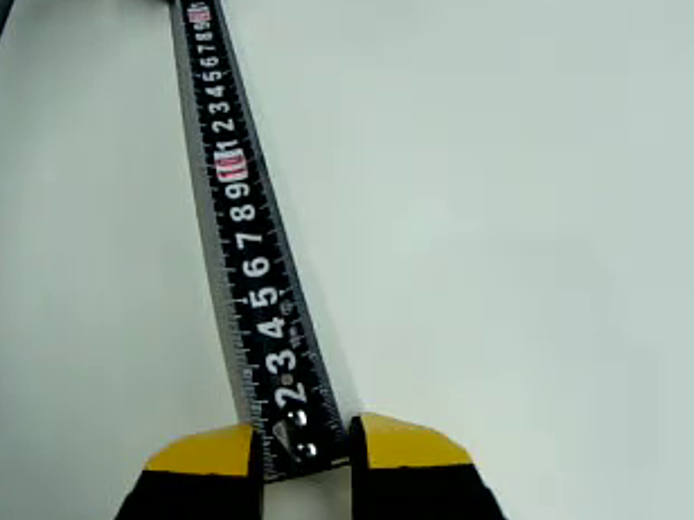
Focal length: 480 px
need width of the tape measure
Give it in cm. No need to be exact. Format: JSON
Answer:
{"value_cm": 3}
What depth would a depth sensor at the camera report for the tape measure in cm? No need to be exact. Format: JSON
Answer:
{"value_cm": 13}
